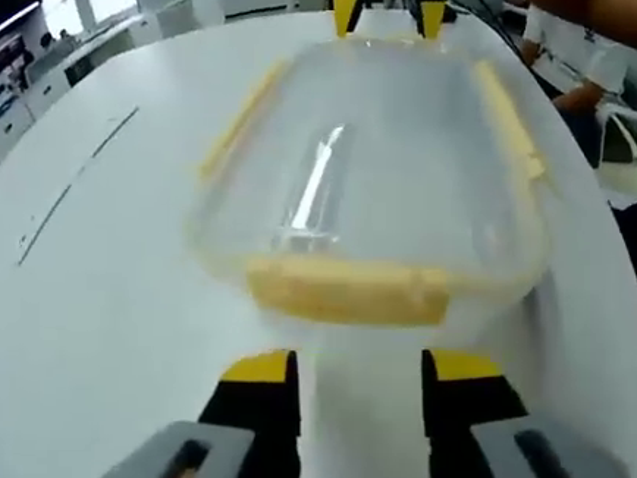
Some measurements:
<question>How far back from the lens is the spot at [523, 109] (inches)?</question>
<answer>Around 10.0 inches</answer>
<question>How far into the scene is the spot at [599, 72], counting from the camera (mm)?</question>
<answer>Around 491 millimeters</answer>
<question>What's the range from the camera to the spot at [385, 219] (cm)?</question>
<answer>Around 19.7 centimeters</answer>
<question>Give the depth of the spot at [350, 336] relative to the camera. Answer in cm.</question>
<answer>Around 15.5 centimeters</answer>
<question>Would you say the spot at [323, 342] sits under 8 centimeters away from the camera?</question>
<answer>No</answer>
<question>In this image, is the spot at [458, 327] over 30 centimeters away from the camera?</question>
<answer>No</answer>
